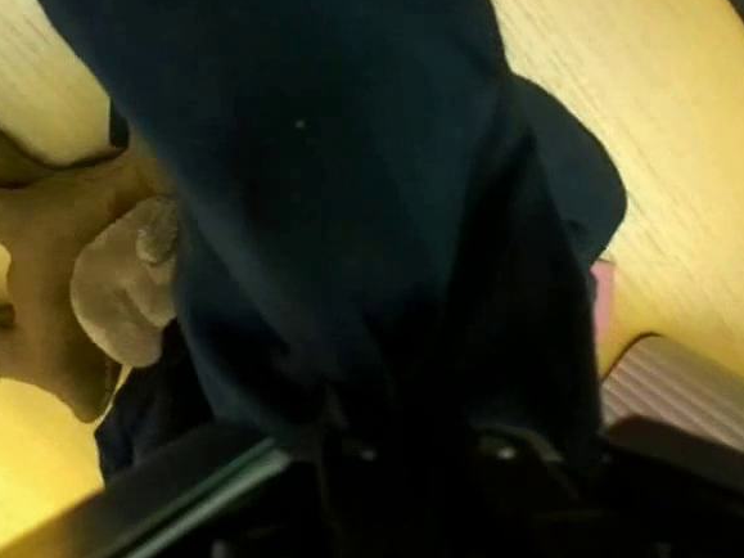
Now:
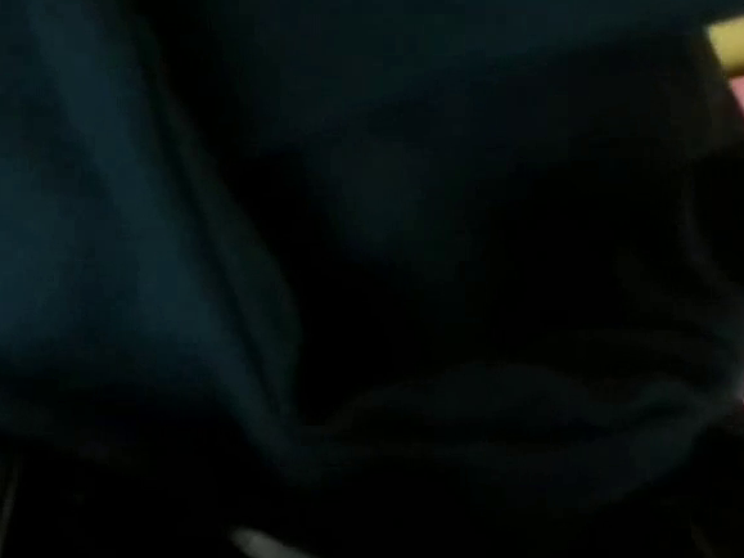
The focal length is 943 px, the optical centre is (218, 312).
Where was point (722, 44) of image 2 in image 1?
hidden
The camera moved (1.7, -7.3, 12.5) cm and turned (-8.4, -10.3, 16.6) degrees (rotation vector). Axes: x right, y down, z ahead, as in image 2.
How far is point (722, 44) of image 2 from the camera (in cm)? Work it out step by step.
Match in image 1: hidden, so can't triangulate
Estimated depth: about 28.4 cm
